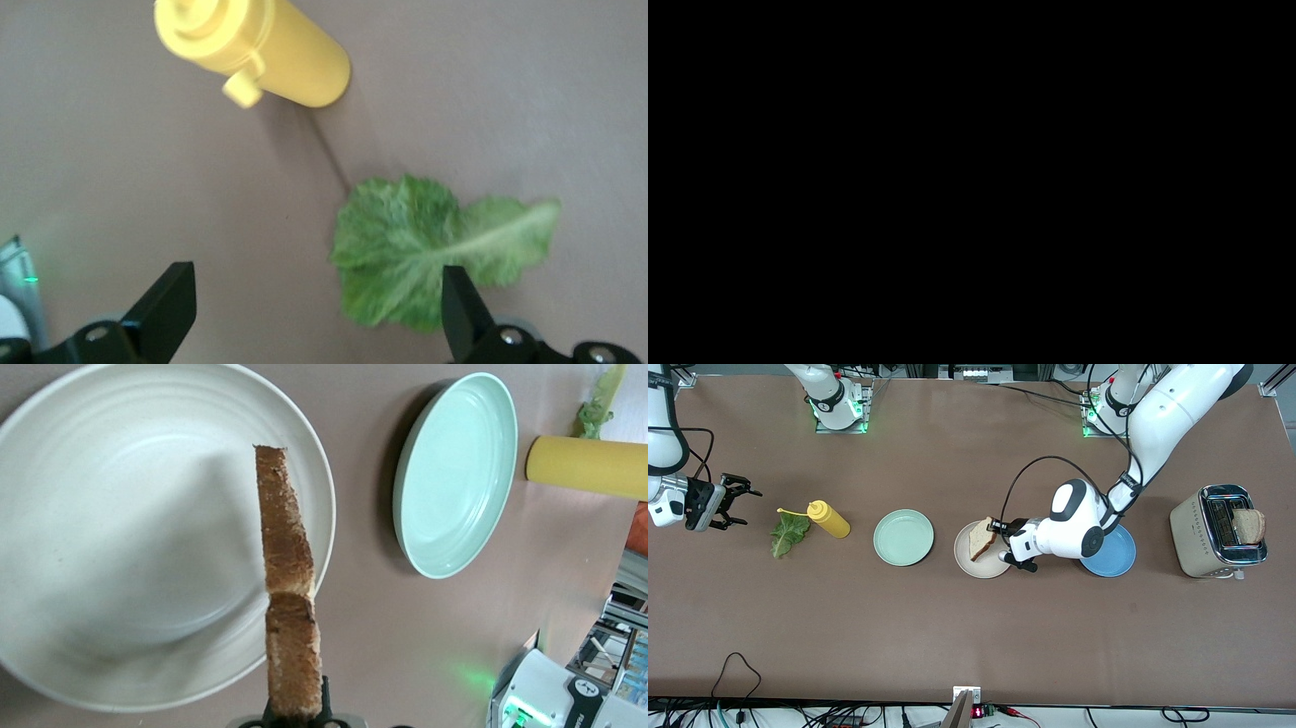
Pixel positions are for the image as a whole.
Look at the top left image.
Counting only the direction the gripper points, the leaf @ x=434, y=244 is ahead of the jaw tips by 14.0 centimeters.
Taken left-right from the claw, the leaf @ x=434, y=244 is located 7.5 centimeters right.
